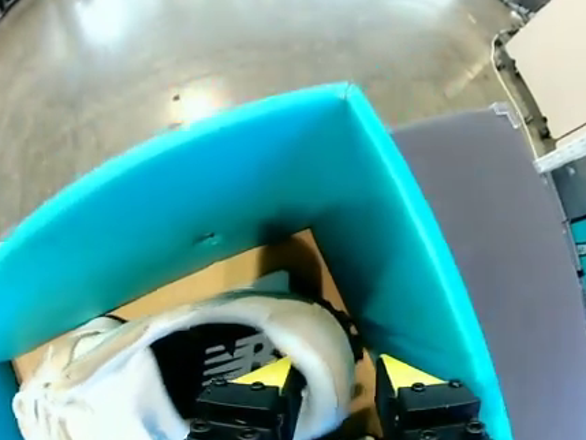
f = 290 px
> Pick the nearer of the spot at (455, 245) and the spot at (260, 159).
The spot at (260, 159) is closer to the camera.
> Checking: how far is the shoe at (116, 394) from my camera right now?
Close to 9.9 cm.
> How far is the spot at (361, 21) from where the picture was taken?
141.9 cm, roughly.
> How far from the camera would you say the spot at (262, 280) is?
The spot at (262, 280) sits about 20.7 cm away.
> What's the camera's distance to the spot at (455, 422)?
I'd say 5.9 cm.
